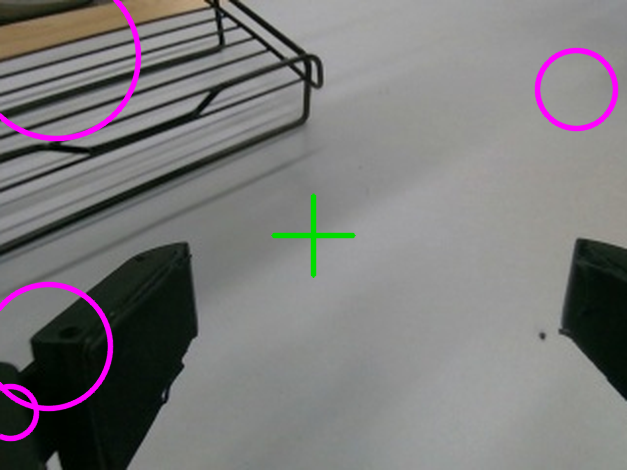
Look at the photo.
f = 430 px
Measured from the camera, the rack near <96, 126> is 10.4in away.
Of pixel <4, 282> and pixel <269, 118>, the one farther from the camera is pixel <269, 118>.
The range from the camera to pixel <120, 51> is 12.5in.
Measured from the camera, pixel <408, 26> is 14.0in away.
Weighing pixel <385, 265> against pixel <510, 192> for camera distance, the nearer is pixel <385, 265>.
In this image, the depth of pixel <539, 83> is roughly 12.1in.
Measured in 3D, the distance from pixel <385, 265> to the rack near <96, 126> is 7.6in.
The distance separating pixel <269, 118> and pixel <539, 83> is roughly 8.0in.
